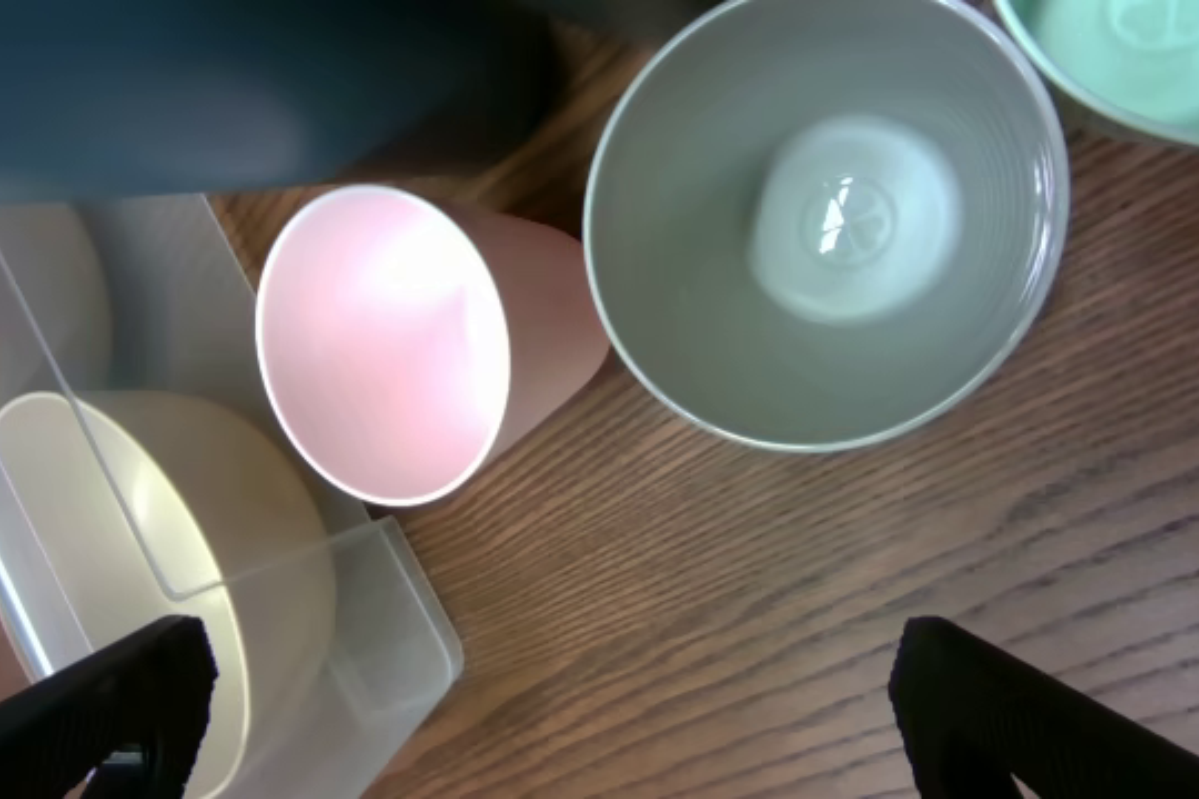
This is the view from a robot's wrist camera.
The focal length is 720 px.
For my depth test, please say which of the bowl seen at (x=831, y=185) and the pink cup is the farther object. -> pink cup
How wide is the pink cup from the gripper's point of view? Use cm. Digits only. -> 8.3
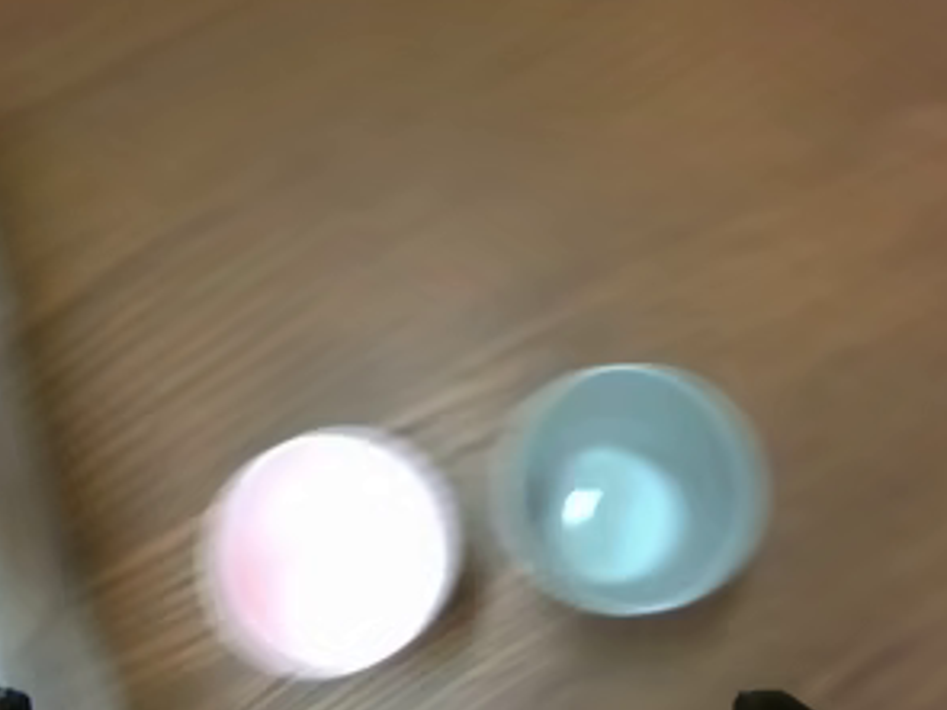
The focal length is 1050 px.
For my depth test, please say which of the blue bowl and the pink cup is the farther object. -> blue bowl
